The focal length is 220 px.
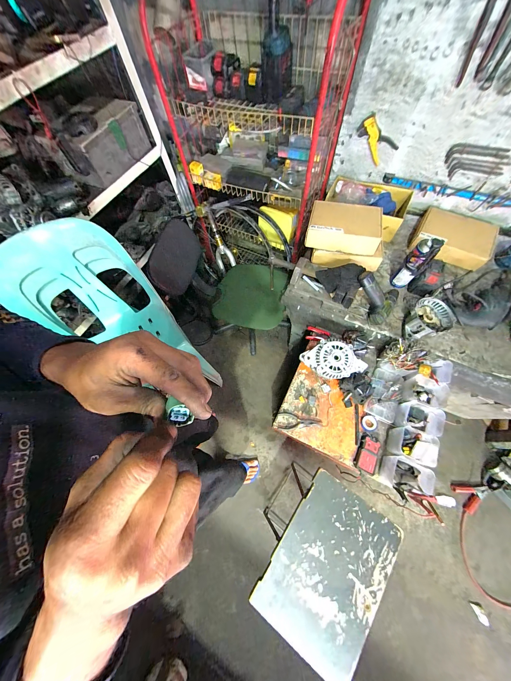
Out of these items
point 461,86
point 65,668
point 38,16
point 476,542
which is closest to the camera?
point 65,668

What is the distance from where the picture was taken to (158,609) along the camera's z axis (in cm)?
98.9

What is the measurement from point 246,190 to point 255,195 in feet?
0.168

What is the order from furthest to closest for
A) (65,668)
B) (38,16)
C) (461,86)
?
1. (38,16)
2. (461,86)
3. (65,668)

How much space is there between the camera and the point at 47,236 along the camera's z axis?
67.9 centimetres

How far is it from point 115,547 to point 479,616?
67.33 inches

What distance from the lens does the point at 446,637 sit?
3.129 ft

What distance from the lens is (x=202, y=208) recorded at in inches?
46.03

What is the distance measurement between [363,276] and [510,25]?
2.351 ft

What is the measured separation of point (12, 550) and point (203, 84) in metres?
1.429

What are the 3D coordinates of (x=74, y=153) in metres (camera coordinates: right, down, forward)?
(-0.664, -0.686, 0.804)

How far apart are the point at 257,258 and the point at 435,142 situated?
1121 mm

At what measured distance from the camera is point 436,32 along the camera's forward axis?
2.118ft

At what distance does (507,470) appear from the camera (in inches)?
42.57

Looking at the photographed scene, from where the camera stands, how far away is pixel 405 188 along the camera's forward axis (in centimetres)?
98.2

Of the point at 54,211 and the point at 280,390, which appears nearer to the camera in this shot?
the point at 54,211

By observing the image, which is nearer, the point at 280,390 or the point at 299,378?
the point at 299,378

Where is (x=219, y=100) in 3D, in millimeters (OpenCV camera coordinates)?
(-153, -1024, 935)

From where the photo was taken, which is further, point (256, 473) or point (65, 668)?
point (256, 473)

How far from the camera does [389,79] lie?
75.3 cm

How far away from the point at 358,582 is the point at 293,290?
3.059 feet

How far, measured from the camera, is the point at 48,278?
750 mm

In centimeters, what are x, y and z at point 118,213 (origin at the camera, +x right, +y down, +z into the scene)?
(-71.4, -66.3, 114.6)
